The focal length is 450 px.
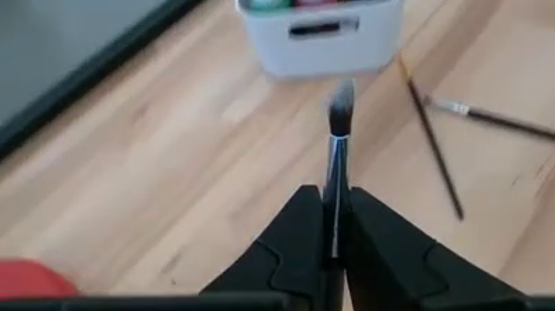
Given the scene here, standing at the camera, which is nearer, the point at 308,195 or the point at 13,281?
the point at 308,195

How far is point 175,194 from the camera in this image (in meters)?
0.37

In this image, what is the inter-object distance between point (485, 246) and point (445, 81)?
0.492 ft

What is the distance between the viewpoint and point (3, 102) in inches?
68.60

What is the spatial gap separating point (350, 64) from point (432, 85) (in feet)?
0.24

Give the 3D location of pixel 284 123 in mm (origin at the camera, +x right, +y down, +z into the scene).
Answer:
(6, -28, 389)

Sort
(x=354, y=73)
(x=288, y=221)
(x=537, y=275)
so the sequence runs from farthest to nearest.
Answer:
(x=354, y=73) → (x=537, y=275) → (x=288, y=221)

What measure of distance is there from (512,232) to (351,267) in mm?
259

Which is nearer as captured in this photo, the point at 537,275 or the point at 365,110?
the point at 537,275

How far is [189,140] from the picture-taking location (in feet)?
1.30

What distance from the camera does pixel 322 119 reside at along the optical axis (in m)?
0.39

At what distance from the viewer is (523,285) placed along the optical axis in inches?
11.23

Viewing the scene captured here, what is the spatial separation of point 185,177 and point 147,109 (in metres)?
0.09

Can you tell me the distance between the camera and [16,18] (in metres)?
2.05

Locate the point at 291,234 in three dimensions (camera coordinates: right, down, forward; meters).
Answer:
(0.003, 0.014, 0.079)

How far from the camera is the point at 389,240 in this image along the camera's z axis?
0.250 feet

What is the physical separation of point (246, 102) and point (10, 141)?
0.714 feet

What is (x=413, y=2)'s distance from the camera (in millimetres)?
447

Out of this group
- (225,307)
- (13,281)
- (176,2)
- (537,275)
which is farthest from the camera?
(176,2)

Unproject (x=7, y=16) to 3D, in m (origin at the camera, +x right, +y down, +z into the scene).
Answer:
(-1.239, -0.644, 2.074)

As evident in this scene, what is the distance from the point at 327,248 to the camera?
94 millimetres

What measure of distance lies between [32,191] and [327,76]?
276 mm

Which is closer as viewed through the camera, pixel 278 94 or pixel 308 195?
pixel 308 195
